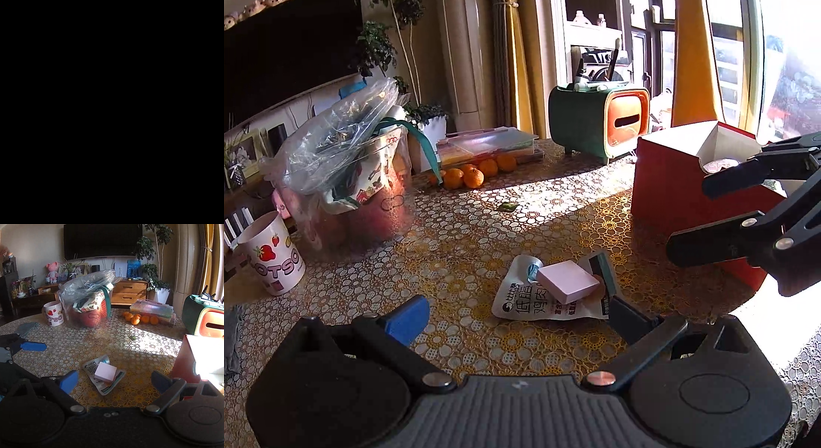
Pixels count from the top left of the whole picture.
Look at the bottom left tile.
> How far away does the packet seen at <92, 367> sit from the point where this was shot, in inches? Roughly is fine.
~12 in
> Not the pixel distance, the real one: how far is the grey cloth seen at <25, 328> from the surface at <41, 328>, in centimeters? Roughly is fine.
~9 cm
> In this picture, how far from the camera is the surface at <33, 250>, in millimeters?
~1675 mm
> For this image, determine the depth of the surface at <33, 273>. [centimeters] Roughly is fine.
~188 cm
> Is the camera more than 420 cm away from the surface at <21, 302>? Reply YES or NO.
NO
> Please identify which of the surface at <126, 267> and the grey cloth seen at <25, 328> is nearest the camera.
The grey cloth seen at <25, 328>
